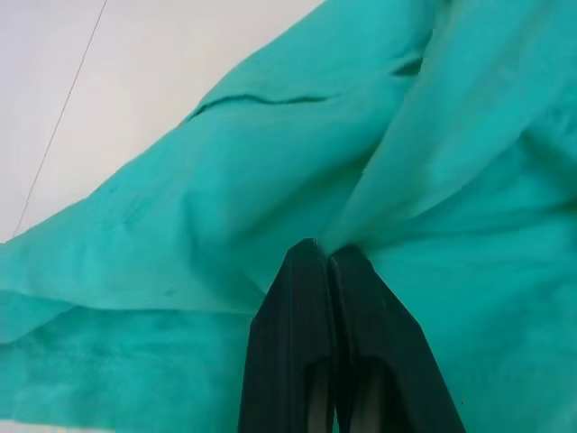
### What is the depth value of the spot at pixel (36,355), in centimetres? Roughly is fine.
13cm

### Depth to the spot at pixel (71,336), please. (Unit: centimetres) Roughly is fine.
13cm

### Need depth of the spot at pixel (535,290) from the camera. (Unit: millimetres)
92mm

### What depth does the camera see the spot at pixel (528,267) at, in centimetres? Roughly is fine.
9cm

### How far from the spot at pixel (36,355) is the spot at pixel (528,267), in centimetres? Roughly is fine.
17cm

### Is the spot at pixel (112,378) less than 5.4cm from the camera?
No

